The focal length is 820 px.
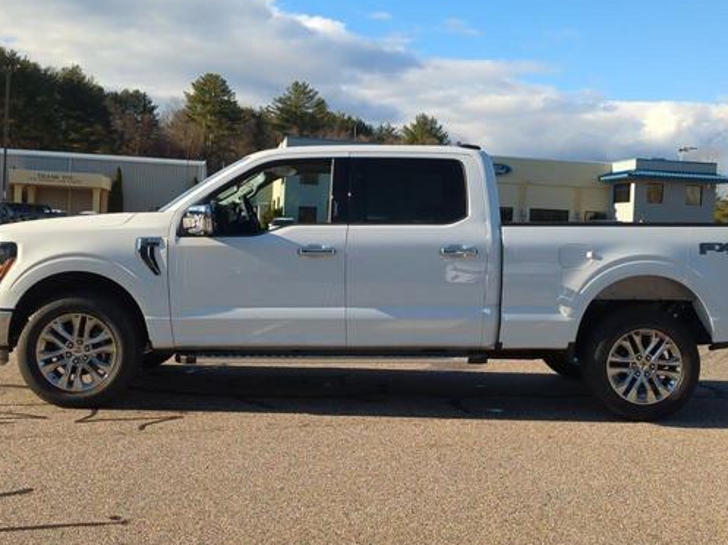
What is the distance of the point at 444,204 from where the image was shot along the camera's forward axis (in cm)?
650

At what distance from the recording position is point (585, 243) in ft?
21.1

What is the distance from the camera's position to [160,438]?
5.72m

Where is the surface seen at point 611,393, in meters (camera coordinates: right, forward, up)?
(1.97, 6.45, -0.96)

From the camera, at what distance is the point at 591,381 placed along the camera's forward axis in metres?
6.49

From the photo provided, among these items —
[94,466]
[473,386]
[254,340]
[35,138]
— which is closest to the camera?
[94,466]

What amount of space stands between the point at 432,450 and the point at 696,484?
66.1 inches

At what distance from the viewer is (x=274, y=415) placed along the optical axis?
6.45 m

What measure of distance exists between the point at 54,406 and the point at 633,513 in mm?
4399

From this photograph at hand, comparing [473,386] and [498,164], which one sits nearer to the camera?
[473,386]

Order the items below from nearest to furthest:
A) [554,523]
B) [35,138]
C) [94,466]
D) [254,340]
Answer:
[554,523]
[94,466]
[254,340]
[35,138]

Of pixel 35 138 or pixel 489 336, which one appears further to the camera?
pixel 35 138

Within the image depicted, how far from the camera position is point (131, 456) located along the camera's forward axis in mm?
5290

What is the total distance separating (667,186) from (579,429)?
48314 mm

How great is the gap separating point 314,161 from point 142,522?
10.9 feet

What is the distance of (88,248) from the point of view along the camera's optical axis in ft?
20.8

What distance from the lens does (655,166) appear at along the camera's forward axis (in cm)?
5023

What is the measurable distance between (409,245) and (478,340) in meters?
0.93

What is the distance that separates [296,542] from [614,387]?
11.3 feet

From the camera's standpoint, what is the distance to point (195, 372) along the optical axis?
8.10 m

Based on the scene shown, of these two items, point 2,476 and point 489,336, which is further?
point 489,336

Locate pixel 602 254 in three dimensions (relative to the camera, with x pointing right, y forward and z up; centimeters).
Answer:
(189, 642, 15)

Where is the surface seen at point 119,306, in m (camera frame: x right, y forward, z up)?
(-1.91, 6.47, -0.27)
